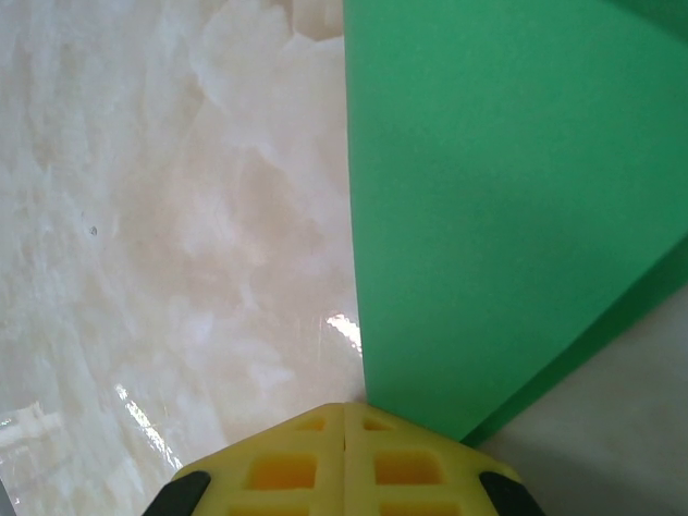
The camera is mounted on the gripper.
**Question:** Can you tell how far the spot at pixel (358, 60) is from the camera (cm)? Roughly is fine.
**Answer:** 8

**Question:** In terms of distance from the camera, does the spot at pixel (274, 109) exceed the paper at pixel (498, 205)?
**Answer:** Yes.

**Question:** Which of the two, the spot at pixel (306, 464) or the spot at pixel (232, 194), is further from the camera?
**Answer:** spot at pixel (232, 194)

**Question:** Which is at a greater distance from the camera, the spot at pixel (5, 419) or the spot at pixel (404, 306)?
**Answer:** spot at pixel (5, 419)

**Question:** From this vantage point, how far off is the spot at pixel (186, 298) (cm)? Roughly is fine.
**Answer:** 13

